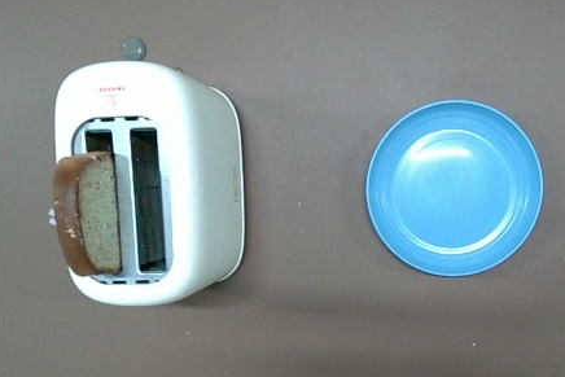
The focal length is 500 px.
For the quickest grab of the blue plate seen at (454, 182), should the gripper parked at the right or left edge of the picture be used?
1) right
2) left
1) right
Rotating the image by a full turn, which half holds the blue plate seen at (454, 182), right or left?
1) left
2) right
2) right
Is the strip of image to the left of the toaster narrower than the strip to its right?
1) no
2) yes
2) yes
